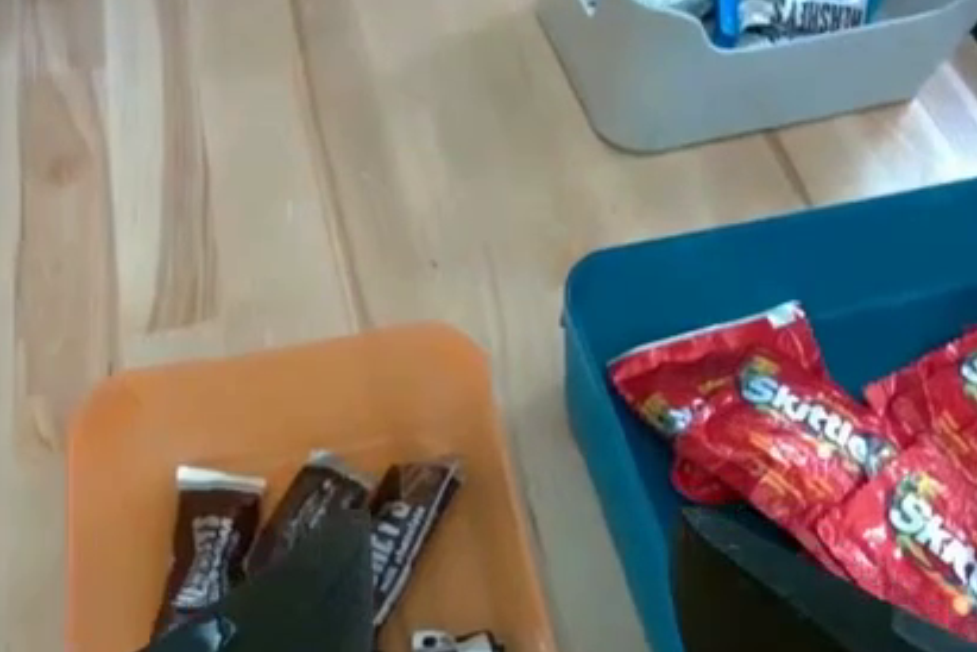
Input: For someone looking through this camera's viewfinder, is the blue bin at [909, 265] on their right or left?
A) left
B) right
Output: B) right
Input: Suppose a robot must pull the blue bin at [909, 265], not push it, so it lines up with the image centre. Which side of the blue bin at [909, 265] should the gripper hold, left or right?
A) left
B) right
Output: A) left
